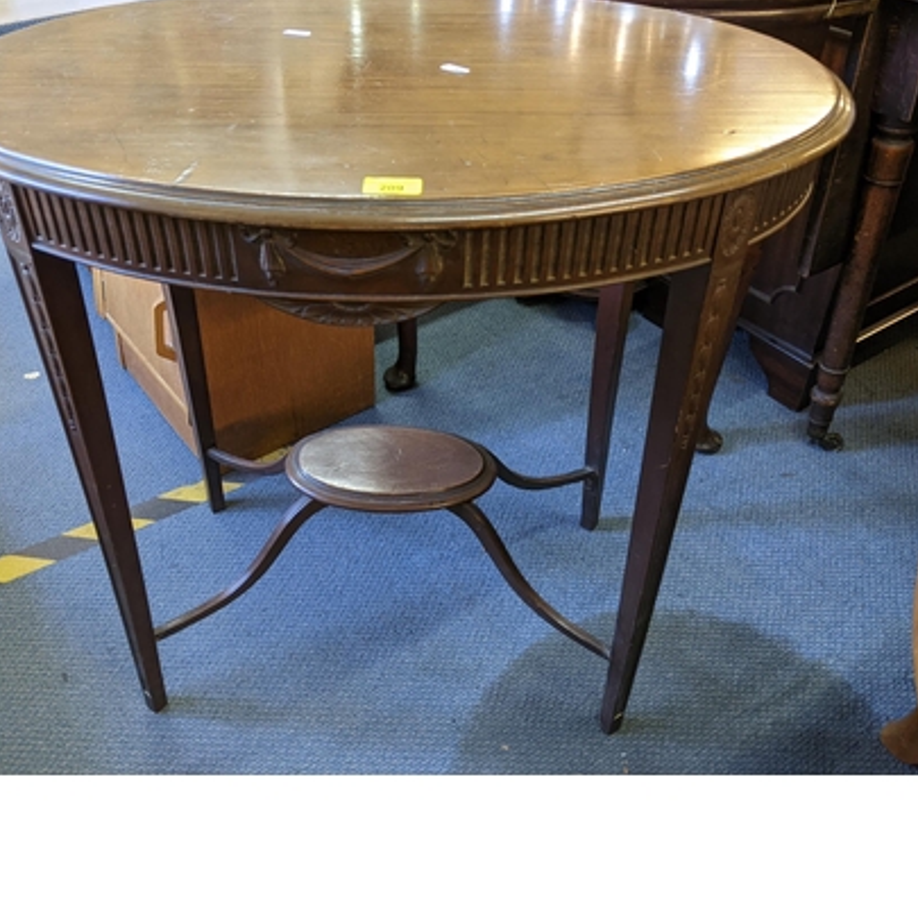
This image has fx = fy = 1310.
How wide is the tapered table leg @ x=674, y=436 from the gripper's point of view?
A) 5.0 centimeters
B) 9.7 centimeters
A) 5.0 centimeters
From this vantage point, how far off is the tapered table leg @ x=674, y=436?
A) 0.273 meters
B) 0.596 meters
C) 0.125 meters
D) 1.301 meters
D) 1.301 meters
